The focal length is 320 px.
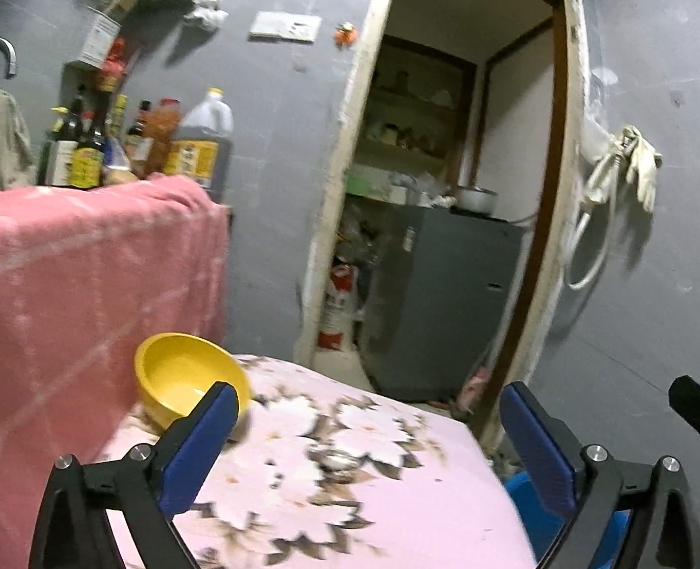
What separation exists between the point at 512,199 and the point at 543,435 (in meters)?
1.54

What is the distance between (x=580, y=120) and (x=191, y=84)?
114.1 cm

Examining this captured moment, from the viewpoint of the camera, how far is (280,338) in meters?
0.80

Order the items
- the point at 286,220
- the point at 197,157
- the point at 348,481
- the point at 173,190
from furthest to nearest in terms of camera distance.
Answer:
the point at 286,220
the point at 197,157
the point at 173,190
the point at 348,481

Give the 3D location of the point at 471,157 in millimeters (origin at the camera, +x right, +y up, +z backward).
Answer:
(772, 826, -1807)

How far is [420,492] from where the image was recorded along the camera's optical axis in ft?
0.97

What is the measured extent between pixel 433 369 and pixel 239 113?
3.882 ft

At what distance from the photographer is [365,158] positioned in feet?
6.42

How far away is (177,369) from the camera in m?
0.35

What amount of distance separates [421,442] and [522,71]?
1860mm

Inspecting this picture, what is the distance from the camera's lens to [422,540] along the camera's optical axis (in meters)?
0.23

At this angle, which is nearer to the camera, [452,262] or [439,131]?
[452,262]

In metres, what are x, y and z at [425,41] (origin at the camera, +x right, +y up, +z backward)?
(0.495, 1.692, -1.668)

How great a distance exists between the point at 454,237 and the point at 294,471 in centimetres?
104.4

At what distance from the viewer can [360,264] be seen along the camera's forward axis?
69.56 inches

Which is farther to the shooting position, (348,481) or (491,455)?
(491,455)

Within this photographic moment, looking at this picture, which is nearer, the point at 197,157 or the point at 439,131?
the point at 197,157

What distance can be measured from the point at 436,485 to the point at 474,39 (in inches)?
89.17

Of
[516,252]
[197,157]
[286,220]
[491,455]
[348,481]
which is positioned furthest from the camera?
[516,252]

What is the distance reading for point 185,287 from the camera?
43.8 centimetres

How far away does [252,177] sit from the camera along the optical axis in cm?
69.2

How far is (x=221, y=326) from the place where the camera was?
2.159ft

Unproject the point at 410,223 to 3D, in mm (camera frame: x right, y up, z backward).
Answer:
(238, 242, -1228)
